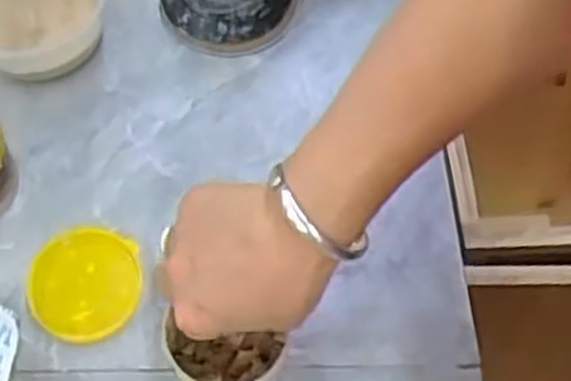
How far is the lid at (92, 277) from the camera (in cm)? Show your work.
Opposite edges: (82, 225), (82, 344)
Physical span ≈ 8.5 cm
Apparent span = 344 − 225 = 119 px
Focal length ≈ 840 px
Depth = focal length × physical span / apparent span = 840 × 8.5 / 119 = 60.0 cm
